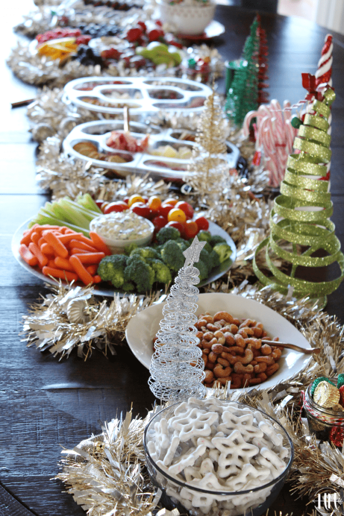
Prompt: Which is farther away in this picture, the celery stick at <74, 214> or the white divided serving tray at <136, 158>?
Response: the white divided serving tray

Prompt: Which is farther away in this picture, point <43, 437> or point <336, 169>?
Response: point <336, 169>

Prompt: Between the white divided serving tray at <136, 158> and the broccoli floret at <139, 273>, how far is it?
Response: 0.47 m

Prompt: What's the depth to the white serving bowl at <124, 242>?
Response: 1.28 m

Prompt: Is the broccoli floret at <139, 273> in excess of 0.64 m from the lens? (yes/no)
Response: yes

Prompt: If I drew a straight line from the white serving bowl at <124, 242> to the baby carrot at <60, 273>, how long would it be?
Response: 0.12 m

